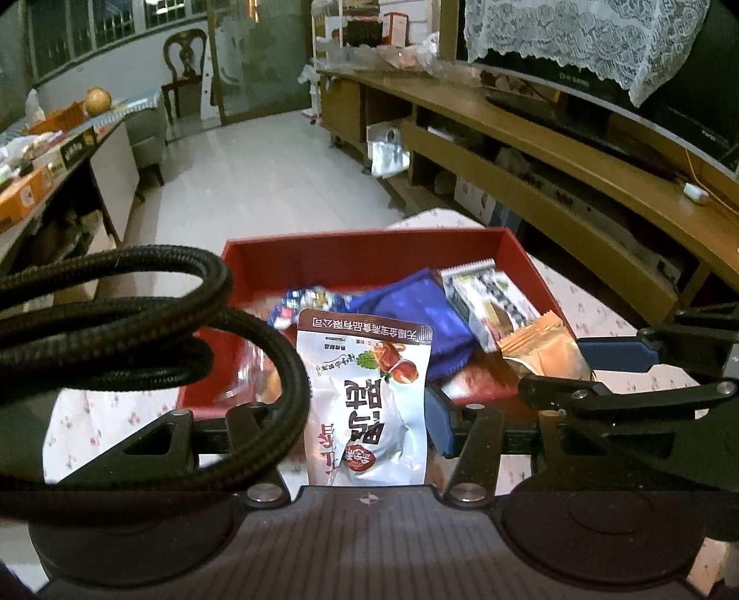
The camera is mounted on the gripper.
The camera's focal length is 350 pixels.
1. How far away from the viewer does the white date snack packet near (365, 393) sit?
5.9 in
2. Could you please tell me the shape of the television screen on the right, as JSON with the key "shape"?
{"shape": "rectangular"}
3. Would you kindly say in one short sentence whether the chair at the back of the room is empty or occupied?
The chair at the back is empty.
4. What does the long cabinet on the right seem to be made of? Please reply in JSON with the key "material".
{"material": "wood"}
